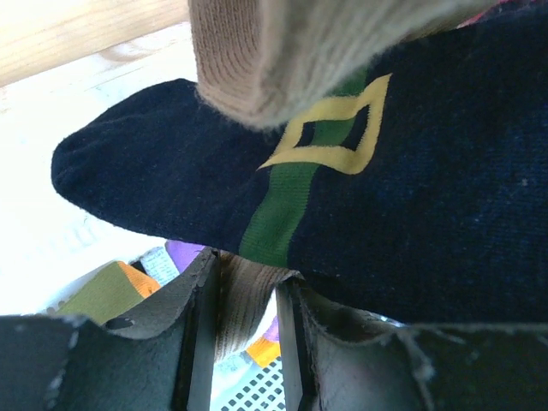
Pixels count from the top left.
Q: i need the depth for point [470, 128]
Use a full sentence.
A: In this image, the depth of point [470, 128] is roughly 8.8 cm.
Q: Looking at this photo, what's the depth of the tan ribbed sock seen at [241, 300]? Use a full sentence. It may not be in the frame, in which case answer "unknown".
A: From where the picture was taken, the tan ribbed sock seen at [241, 300] is about 12.1 cm away.
